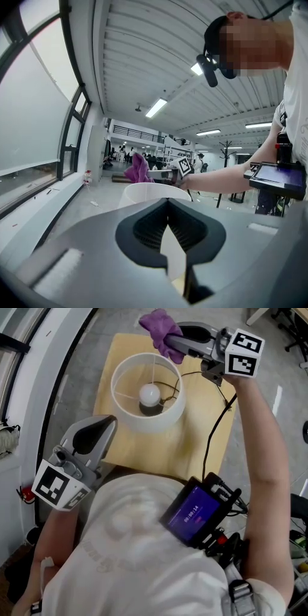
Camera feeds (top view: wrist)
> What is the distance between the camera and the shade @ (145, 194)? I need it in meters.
In this image, the depth of the shade @ (145, 194) is roughly 0.238 meters.
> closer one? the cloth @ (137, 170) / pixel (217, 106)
For the cloth @ (137, 170) versus pixel (217, 106), closer to the camera is the cloth @ (137, 170).
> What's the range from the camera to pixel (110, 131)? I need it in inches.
The camera is separated from pixel (110, 131) by 188.6 inches.
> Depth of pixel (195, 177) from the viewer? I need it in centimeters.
Measured from the camera, pixel (195, 177) is 34.1 centimeters away.
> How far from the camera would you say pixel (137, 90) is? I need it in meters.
Along the camera's viewing axis, pixel (137, 90) is 2.212 meters out.
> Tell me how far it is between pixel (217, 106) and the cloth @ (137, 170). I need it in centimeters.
distance from pixel (217, 106) to the cloth @ (137, 170) is roughly 295.7 centimeters
